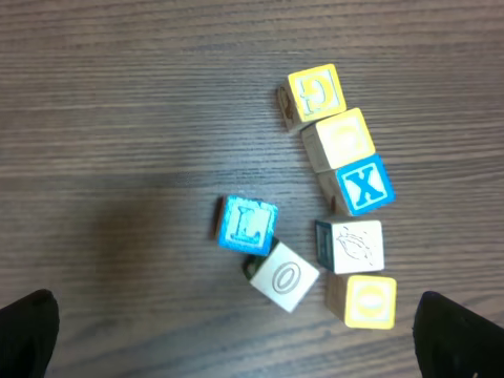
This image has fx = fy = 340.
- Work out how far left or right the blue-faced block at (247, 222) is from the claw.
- Right by 0.010 metres
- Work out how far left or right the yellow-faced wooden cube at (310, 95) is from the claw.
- Right by 0.047 metres
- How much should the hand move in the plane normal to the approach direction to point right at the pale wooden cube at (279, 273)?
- Right by 0.028 metres; down by 0.056 metres
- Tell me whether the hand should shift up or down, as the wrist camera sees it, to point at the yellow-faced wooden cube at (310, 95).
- Up
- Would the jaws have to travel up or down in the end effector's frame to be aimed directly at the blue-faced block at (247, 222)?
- Down
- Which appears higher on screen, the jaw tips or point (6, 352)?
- The jaw tips
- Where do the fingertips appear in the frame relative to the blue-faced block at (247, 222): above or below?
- Below
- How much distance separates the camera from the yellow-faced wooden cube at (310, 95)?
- 0.199 metres
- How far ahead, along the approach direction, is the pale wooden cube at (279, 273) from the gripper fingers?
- 0.083 metres
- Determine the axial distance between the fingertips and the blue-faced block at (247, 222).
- 0.095 metres
